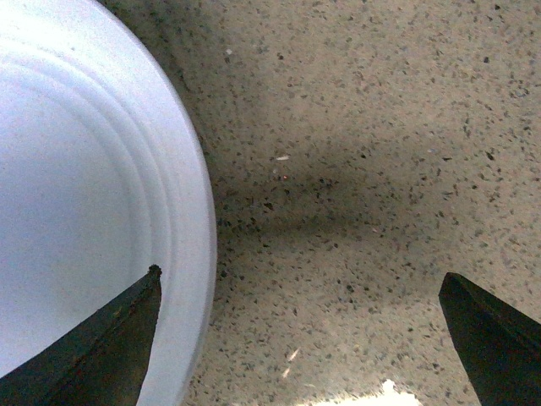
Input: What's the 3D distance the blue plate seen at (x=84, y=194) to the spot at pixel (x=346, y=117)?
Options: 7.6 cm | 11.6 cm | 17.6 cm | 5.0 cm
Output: 11.6 cm
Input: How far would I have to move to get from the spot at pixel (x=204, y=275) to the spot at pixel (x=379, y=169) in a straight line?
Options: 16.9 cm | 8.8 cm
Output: 8.8 cm
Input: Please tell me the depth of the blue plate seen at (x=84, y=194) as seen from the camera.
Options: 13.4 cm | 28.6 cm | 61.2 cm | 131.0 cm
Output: 13.4 cm
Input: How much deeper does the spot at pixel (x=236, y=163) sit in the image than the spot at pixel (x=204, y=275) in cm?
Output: 2.6 cm.
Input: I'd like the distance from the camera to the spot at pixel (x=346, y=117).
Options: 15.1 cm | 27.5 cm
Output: 15.1 cm
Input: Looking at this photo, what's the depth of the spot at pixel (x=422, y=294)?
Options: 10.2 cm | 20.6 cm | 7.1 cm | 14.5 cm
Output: 14.5 cm
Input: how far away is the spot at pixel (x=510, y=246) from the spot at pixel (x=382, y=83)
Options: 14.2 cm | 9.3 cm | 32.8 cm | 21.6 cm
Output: 9.3 cm
